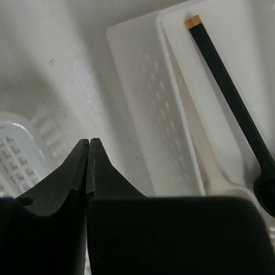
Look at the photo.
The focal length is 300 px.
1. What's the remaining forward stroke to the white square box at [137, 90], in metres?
0.062 m
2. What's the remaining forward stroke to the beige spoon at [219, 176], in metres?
0.027 m
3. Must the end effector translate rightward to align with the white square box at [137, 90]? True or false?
true
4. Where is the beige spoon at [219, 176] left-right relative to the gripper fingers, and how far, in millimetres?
100 mm right
